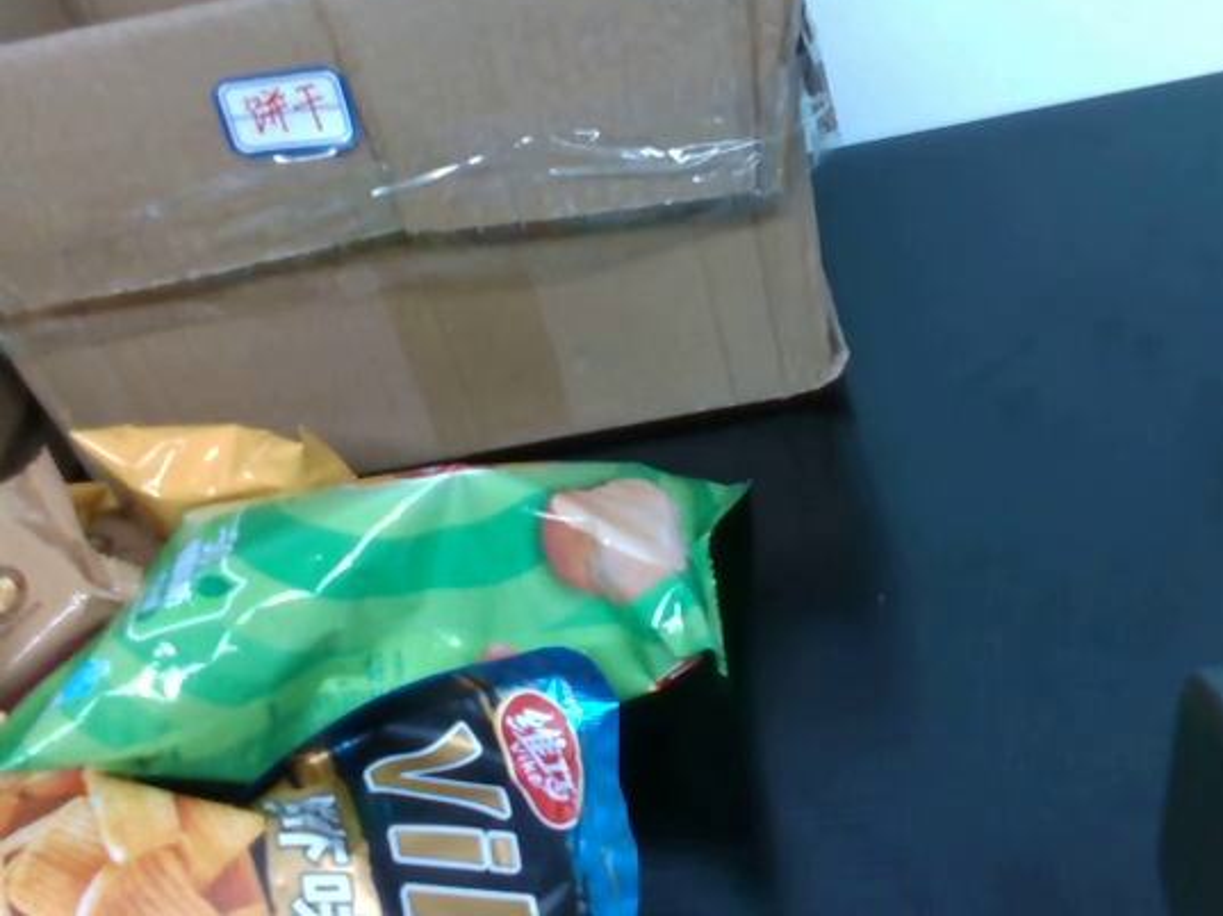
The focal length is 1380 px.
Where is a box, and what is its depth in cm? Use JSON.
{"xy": [529, 215], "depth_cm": 43.2}
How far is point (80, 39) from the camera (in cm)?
39.5
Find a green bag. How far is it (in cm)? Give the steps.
Location: (281, 614)
Edge pixels: (56, 674), (710, 564)
Size in pixels = sqrt((710 - 56)**2 + (674 - 564)**2) = 663 px
Physical size ~ 16.4 cm
Distance from the camera = focal length * physical size / size in pixels = 1380 * 16.4 / 663 = 34.1 cm
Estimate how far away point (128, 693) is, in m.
0.33
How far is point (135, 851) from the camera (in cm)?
30.2
